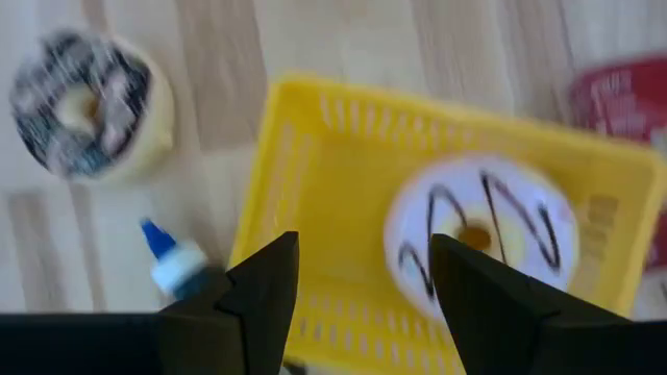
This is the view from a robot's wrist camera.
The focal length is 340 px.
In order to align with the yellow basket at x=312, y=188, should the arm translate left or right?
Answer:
left
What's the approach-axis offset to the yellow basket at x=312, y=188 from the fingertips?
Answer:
3.2 inches
